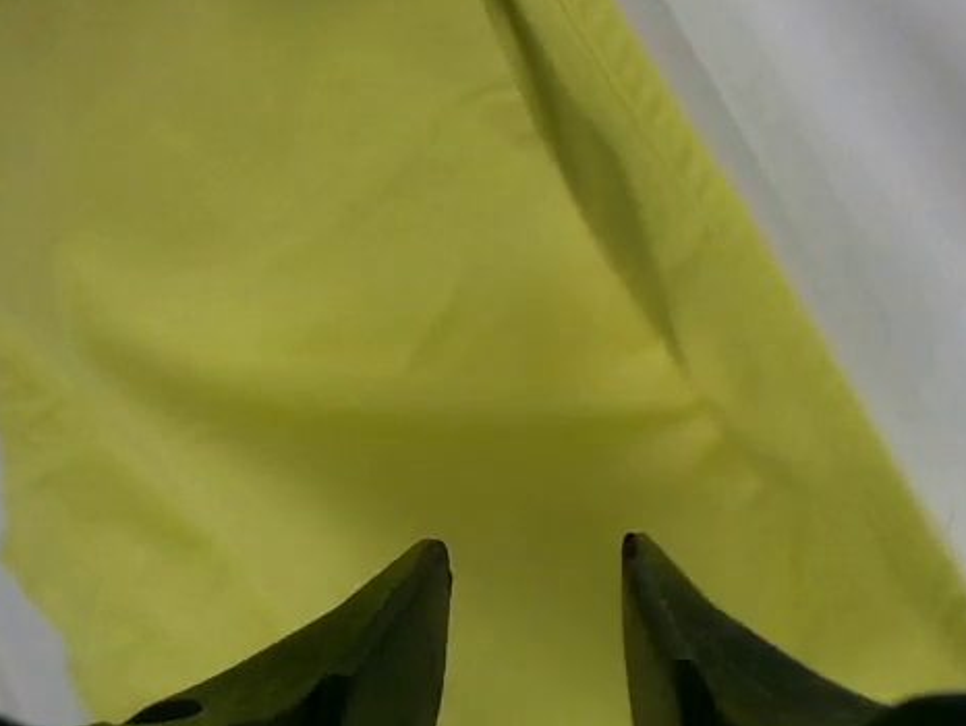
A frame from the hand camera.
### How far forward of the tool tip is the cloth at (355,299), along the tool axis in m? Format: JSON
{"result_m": 0.135}

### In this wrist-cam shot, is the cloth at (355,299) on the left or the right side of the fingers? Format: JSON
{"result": "left"}

